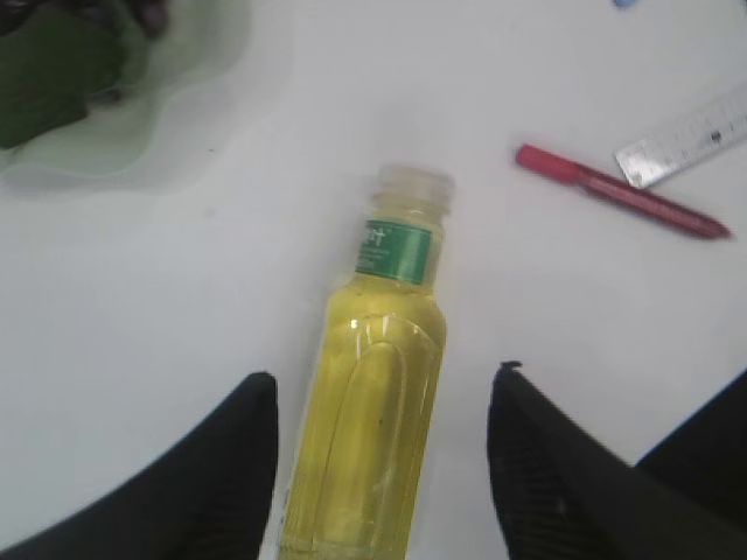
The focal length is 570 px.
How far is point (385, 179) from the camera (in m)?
0.316
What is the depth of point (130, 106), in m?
0.310
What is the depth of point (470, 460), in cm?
32.3
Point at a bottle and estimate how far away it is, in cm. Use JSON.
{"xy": [374, 407], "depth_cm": 26.7}
